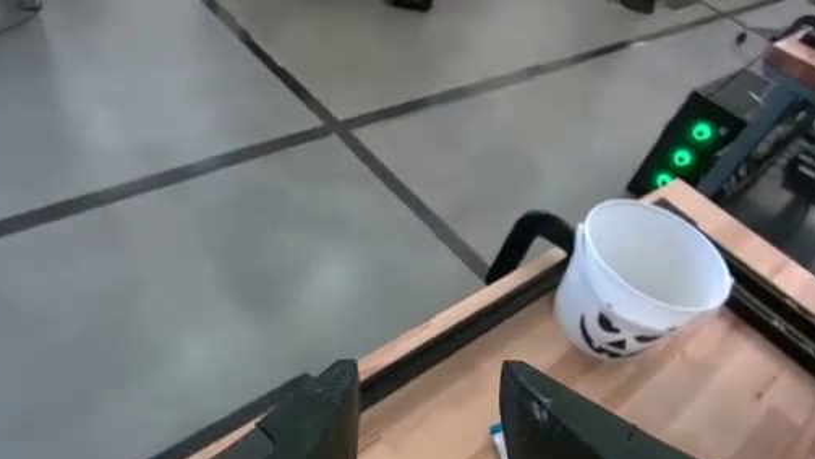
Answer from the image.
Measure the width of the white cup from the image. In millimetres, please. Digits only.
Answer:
167
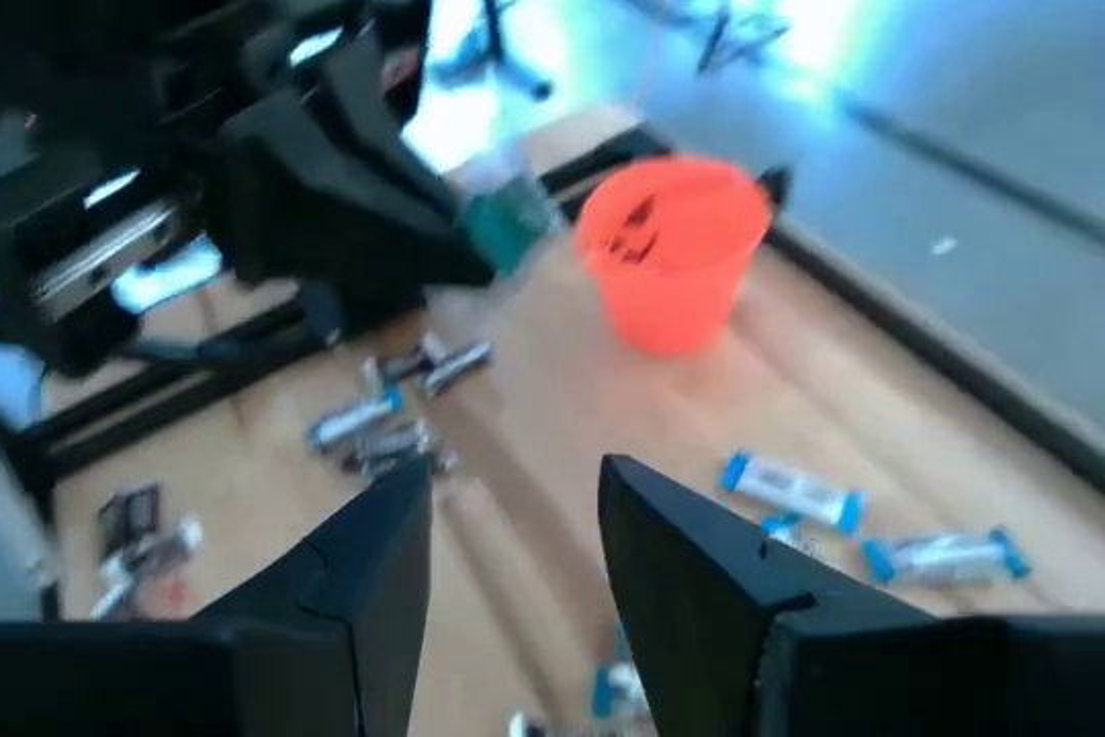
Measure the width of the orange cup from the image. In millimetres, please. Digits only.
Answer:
145
